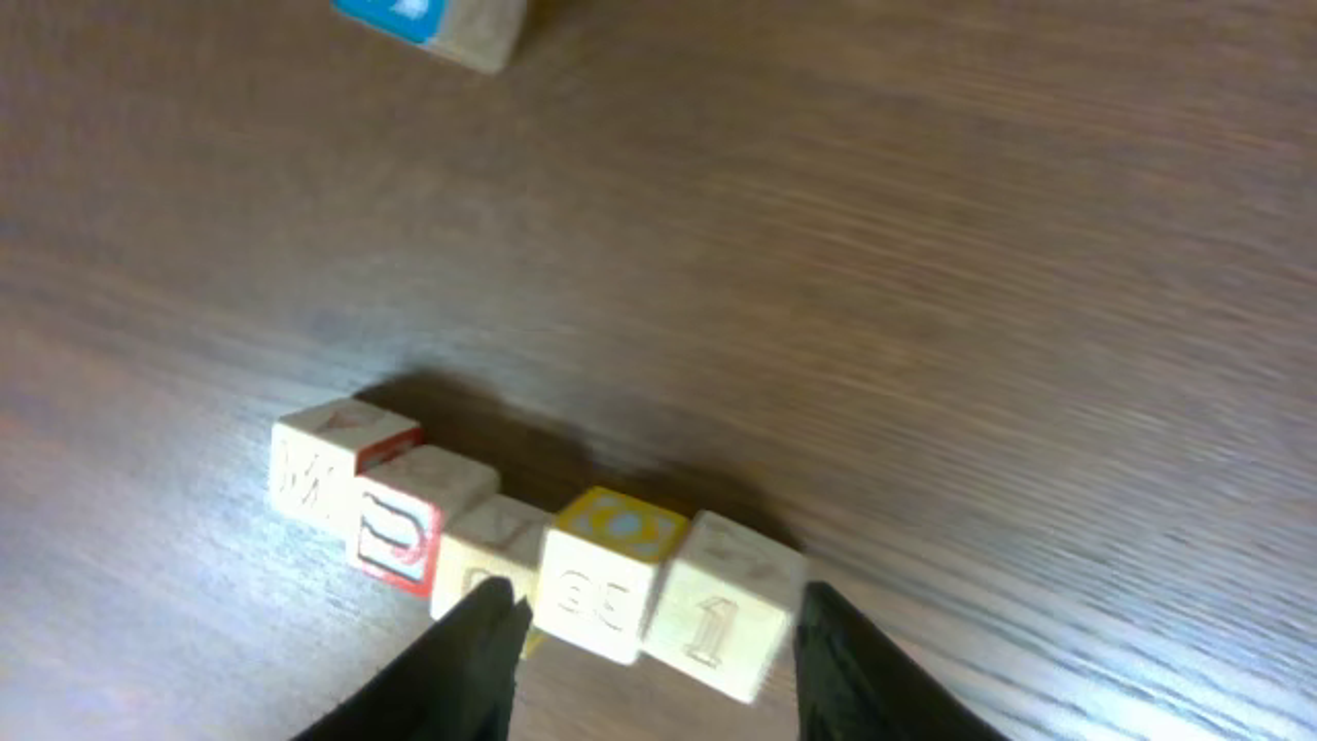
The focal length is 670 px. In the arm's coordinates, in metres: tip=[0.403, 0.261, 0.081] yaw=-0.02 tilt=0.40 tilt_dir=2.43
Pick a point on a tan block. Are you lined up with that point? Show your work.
Tan block: pixel (729, 600)
Going straight down, the gripper lands at: (759, 442)
Gap right in the image ~ 0.000 m
Gap up in the image ~ -0.030 m
Image right, in the arm's axes = (cos(yaw), sin(yaw)) = (cos(-0.02), sin(-0.02)) = (1.000, -0.020)
Image up, in the arm's axes = (-sin(yaw), cos(yaw)) = (0.020, 1.000)
Move = gap right * image right + gap up * image up = 0.000 * (1.000, -0.020) + (-0.030) * (0.020, 1.000) = (-0.001, -0.030) m
Target = tip + move = (0.403, 0.261) + (-0.001, -0.030) = (0.402, 0.231) m
Length of the move = sqrt((-0.001)**2 + (-0.030)**2) = 0.030 m
Lined up (within 0.02 m)? 0.030 >= 0.02, so no
